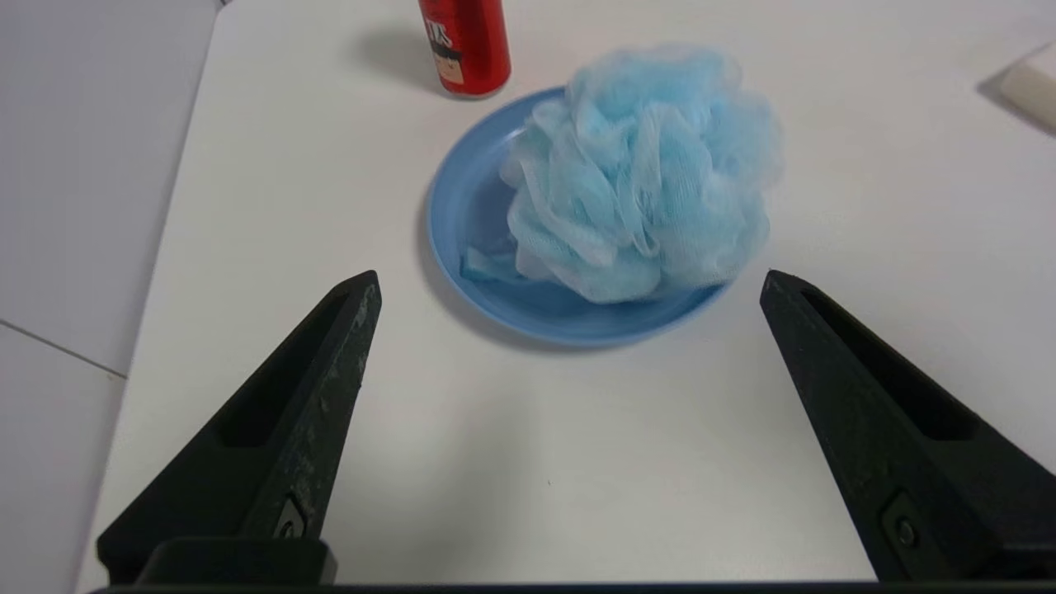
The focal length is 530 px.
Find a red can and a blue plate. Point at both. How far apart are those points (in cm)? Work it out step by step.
Red can: at (463, 43), depth ≈ 37.3 cm
Blue plate: at (461, 214), depth ≈ 34.9 cm
Gap in the image plane ≈ 12.5 cm
Depth gap = 37.3 - 34.9 = 2.4 cm
Distance = sqrt(gap in the image plane^2 + depth gap^2) = sqrt(12.5^2 + 2.4^2) = 12.7 cm
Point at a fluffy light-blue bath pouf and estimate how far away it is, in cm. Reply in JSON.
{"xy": [642, 168], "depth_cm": 22.6}
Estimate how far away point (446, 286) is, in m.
0.334
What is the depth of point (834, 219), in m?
0.324
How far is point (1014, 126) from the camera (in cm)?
34.2
